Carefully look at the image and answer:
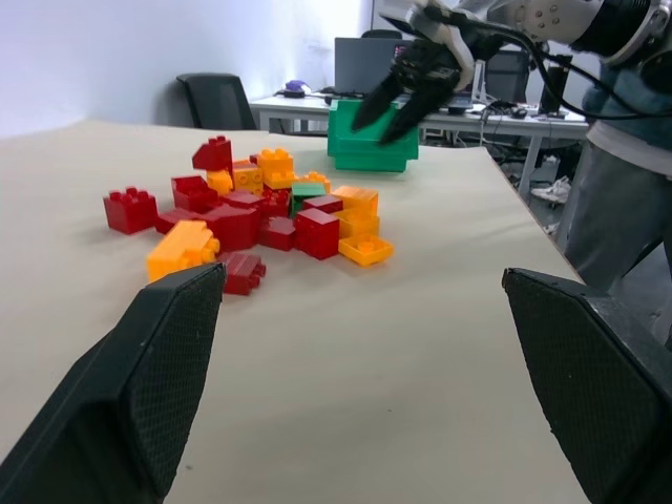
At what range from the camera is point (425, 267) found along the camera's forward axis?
1.129ft

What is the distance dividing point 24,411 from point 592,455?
228 mm

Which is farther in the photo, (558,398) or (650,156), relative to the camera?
(650,156)

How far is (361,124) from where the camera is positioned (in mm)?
467

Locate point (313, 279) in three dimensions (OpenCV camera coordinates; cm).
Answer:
(-1.6, 2.0, 31.5)

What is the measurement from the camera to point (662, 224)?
85.8 cm

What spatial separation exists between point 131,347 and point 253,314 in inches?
8.23

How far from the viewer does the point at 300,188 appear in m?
0.42

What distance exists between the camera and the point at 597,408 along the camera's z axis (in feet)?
0.22

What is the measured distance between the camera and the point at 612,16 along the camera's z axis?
1.169 feet

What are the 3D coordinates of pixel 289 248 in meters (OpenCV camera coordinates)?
(-0.038, -0.004, 0.352)

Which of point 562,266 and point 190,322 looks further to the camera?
point 562,266

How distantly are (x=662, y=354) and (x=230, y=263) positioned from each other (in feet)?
0.86

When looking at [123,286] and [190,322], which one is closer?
[190,322]

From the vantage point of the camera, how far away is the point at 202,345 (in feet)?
0.28

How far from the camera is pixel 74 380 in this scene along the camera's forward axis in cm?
5.9

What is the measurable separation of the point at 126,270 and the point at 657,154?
0.94m
